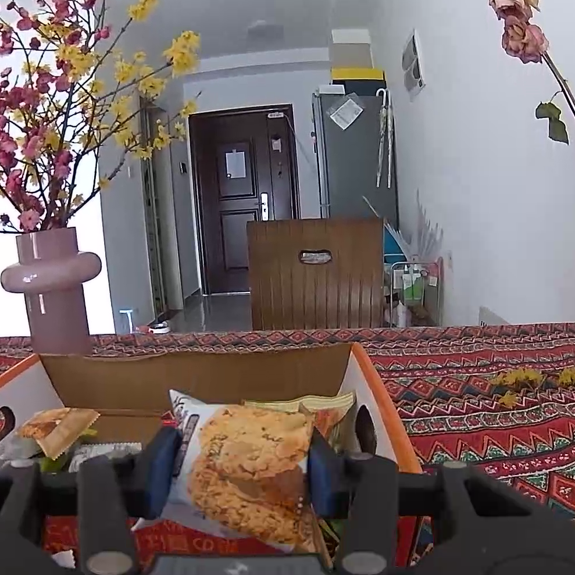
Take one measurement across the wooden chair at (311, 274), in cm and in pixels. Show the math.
Actual size: about 38.6 cm
Endpoints: (248, 276), (384, 272)
Size in pixels = sqrt((384 - 248)^2 + (276 - 272)^2) = 136 px
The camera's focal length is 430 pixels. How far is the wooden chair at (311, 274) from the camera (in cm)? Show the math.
Distance = focal length * actual size / size in pixels = 430 * 38.6 / 136 = 122.0 cm
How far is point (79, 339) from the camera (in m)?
0.581
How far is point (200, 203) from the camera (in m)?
4.753
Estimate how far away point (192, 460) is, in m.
0.121
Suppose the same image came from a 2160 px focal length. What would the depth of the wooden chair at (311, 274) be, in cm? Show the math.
Distance = focal length * actual size / size in pixels = 2160 * 38.6 / 136 = 613.1 cm
